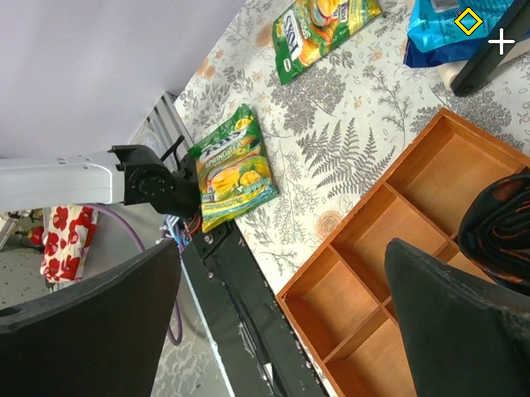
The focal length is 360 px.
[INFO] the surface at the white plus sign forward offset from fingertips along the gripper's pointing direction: 21.6cm.
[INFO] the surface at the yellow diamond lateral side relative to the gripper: Right.
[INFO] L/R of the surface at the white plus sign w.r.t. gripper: Right.
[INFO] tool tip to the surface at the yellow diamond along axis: 24.0cm.
